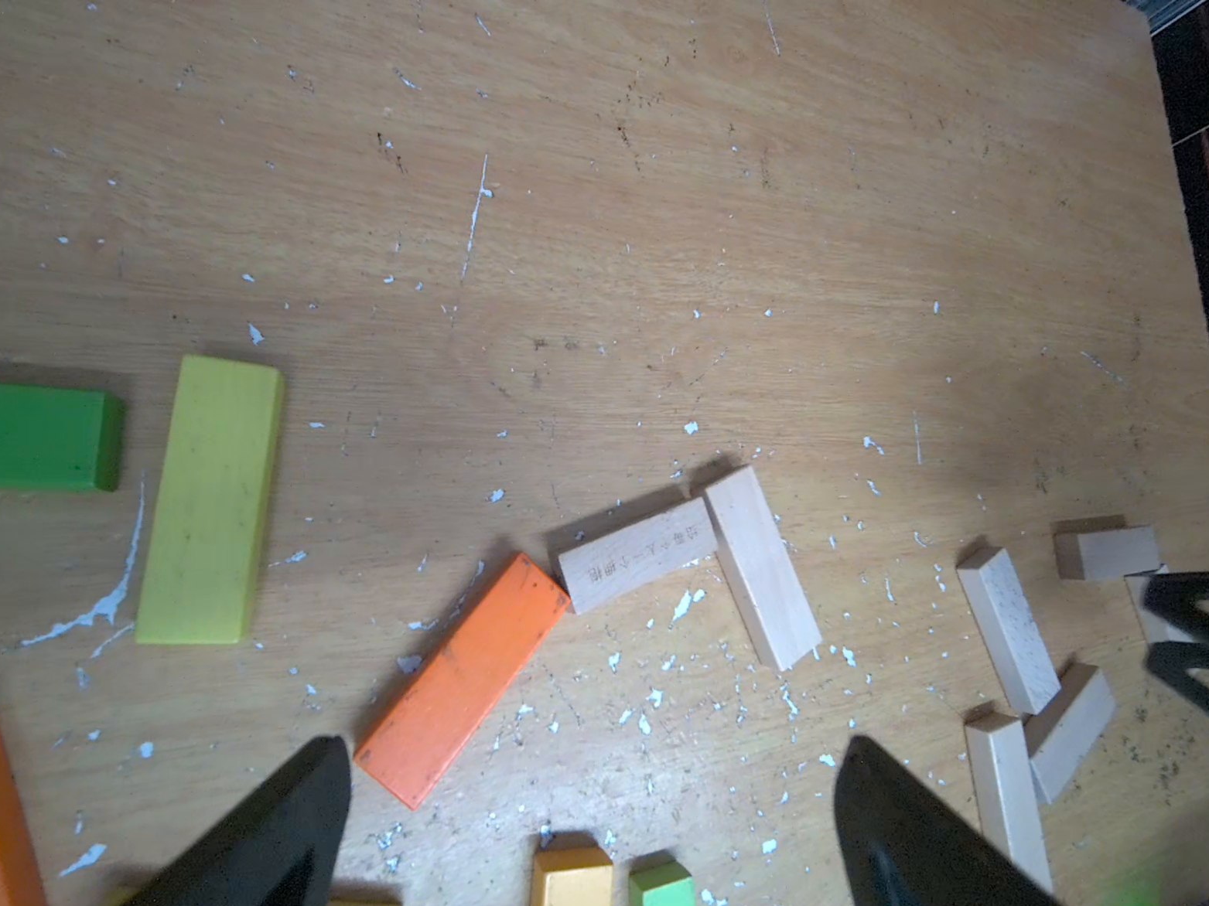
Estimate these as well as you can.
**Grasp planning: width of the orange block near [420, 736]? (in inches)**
approximately 1.2in

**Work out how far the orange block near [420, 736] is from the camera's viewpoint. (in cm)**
approximately 18.7cm

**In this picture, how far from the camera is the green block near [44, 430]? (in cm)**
approximately 16.0cm

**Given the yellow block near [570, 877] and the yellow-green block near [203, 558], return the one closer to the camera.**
the yellow-green block

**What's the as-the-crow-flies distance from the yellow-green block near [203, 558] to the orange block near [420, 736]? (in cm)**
approximately 9.3cm

